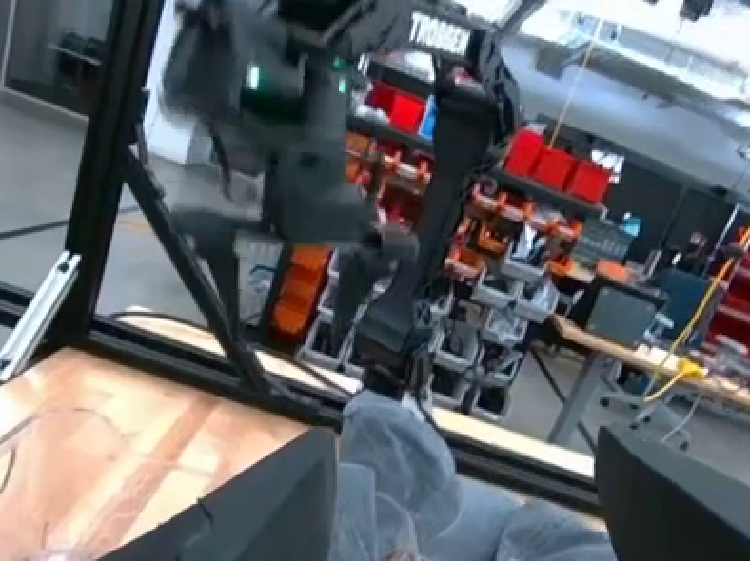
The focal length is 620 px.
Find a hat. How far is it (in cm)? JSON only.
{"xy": [461, 510], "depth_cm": 57.8}
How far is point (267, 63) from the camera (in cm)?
36.7
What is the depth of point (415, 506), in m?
0.554
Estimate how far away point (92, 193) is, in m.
0.650
